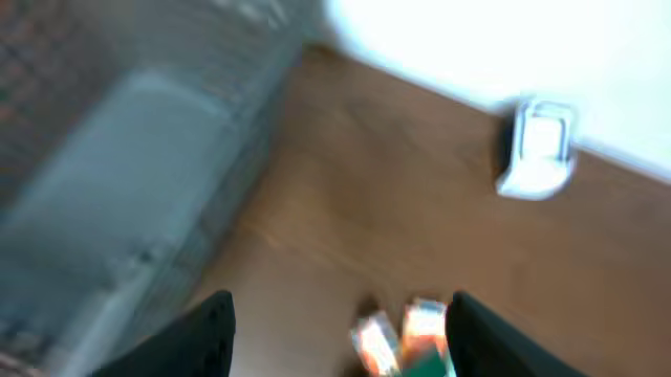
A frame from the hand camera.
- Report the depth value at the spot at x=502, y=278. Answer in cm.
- That's 50.1 centimeters.
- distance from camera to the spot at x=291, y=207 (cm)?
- 48.5 centimeters, roughly.
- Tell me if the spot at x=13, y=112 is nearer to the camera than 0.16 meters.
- No
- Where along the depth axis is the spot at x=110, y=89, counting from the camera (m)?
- The camera is 0.465 meters from the spot at x=110, y=89.
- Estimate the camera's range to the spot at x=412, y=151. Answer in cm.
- About 54.9 centimeters from the camera.
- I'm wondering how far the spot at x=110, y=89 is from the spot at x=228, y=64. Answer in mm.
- Estimated: 183 millimeters.
